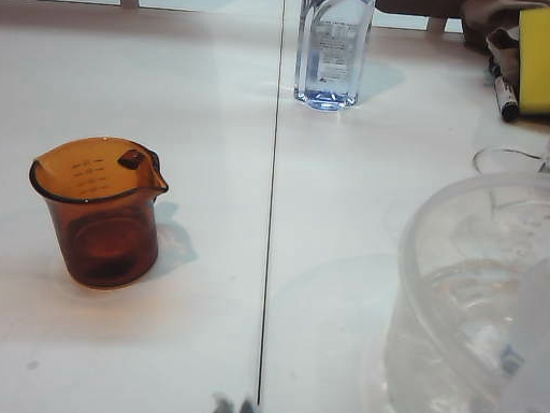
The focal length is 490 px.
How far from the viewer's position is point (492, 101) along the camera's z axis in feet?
1.610

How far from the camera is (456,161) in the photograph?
0.392m

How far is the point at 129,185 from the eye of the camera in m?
0.278

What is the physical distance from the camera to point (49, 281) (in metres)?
0.267

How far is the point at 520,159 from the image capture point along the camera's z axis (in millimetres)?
402

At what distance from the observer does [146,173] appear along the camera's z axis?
263 millimetres

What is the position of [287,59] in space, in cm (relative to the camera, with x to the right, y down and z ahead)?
(1.4, -16.1, 54.3)

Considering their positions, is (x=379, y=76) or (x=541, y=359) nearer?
(x=541, y=359)

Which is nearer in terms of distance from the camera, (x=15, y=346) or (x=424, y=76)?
(x=15, y=346)

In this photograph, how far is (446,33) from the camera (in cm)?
65.2

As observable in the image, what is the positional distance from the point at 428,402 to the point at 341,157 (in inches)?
8.50

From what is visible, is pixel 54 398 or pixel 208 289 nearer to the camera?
pixel 54 398

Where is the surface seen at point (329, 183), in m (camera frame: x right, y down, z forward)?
(0.040, -0.017, 0.357)

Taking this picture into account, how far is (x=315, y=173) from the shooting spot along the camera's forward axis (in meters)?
0.367

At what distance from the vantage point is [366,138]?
0.415 meters

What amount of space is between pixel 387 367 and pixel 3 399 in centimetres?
17.3

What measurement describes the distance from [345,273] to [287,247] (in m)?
0.039

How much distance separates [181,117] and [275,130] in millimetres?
82

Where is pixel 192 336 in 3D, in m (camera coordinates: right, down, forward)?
(-0.041, 0.064, 0.242)

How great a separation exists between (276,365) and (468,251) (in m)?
0.117

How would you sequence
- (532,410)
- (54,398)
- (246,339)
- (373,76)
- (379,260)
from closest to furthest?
(532,410), (54,398), (246,339), (379,260), (373,76)

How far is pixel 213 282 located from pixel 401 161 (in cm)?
19.4

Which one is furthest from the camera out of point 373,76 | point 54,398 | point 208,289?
point 373,76
